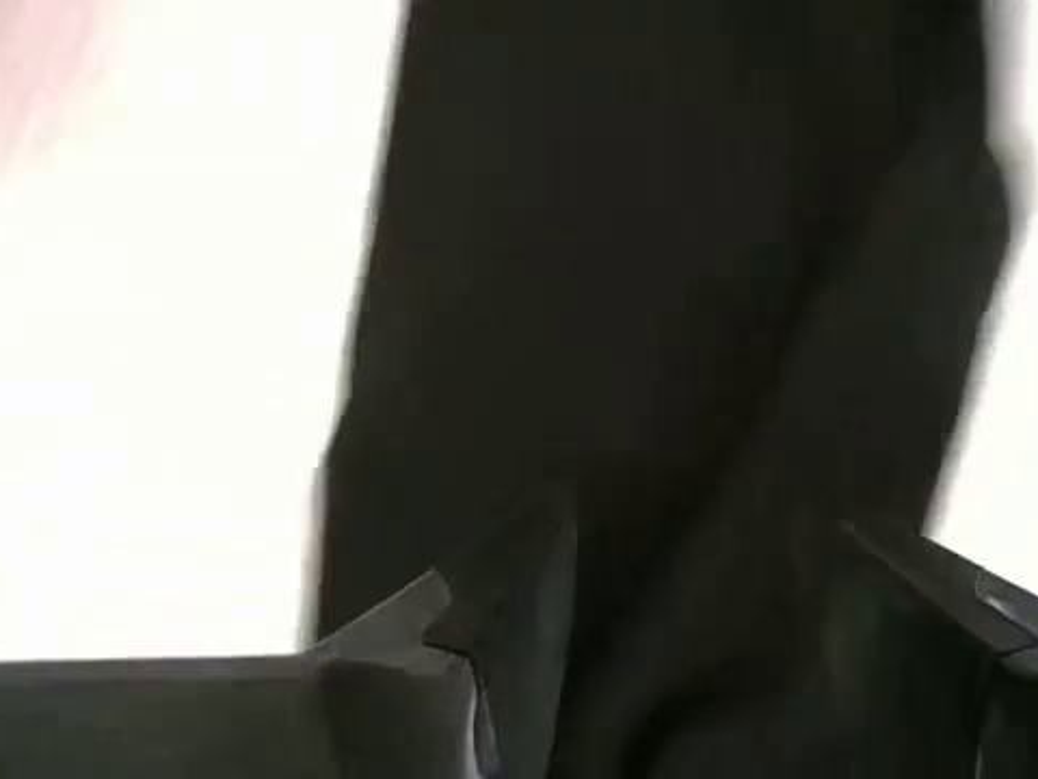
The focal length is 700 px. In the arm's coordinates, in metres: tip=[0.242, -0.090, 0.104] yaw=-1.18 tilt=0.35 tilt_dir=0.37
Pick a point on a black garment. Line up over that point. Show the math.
Black garment: at (695, 223)
Going straight down, the gripper lands at: (650, 460)
Gap right in the image ~ 0.014 m
Gap up in the image ~ 0.072 m
Image right, in the arm's axes = (cos(yaw), sin(yaw)) = (cos(-1.18), sin(-1.18)) = (0.381, -0.925)
Image up, in the arm's axes = (-sin(yaw), cos(yaw)) = (0.925, 0.381)
Move = gap right * image right + gap up * image up = 0.014 * (0.381, -0.925) + 0.072 * (0.925, 0.381) = (0.072, 0.014) m
New position = tip + move = (0.242, -0.090) + (0.072, 0.014) = (0.314, -0.076) m
Length of the move = sqrt(0.072**2 + 0.014**2) = 0.073 m
Lined up to begin with (within 0.02 m)? 0.073 >= 0.02, so no
